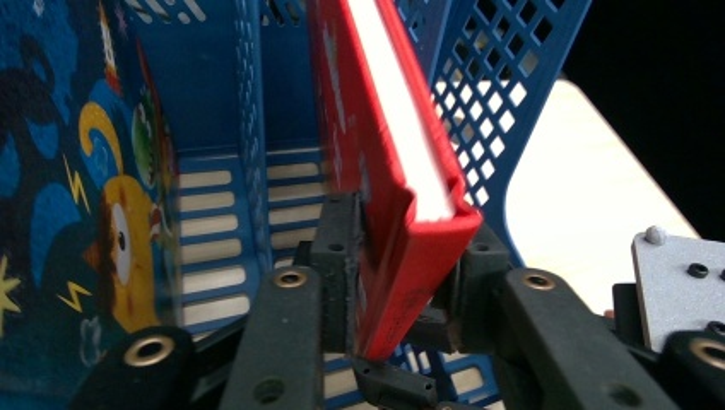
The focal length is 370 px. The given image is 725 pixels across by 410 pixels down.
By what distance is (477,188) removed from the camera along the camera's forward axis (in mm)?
284

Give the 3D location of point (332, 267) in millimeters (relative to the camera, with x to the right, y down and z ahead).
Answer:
(-6, 13, 79)

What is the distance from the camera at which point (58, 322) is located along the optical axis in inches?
4.08

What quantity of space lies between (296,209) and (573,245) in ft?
0.941

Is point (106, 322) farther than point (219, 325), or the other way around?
point (219, 325)

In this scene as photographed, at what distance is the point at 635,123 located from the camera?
1.068 metres

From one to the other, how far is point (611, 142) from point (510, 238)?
0.349 meters

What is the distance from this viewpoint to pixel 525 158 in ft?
1.450

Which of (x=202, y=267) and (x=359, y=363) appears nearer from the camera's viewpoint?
(x=359, y=363)

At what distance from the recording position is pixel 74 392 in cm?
10.8

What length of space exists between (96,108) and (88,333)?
0.089 meters

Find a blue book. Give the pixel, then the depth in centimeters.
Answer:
(60, 197), 11.3 centimeters

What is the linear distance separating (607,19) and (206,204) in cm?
133.1

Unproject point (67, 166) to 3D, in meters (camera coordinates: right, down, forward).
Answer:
(-0.095, -0.012, 0.119)

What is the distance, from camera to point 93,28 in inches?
6.18

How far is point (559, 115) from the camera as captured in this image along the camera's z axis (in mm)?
504

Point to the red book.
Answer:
(377, 146)

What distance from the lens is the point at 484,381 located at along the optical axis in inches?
11.23

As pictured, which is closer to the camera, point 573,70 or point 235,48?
point 235,48
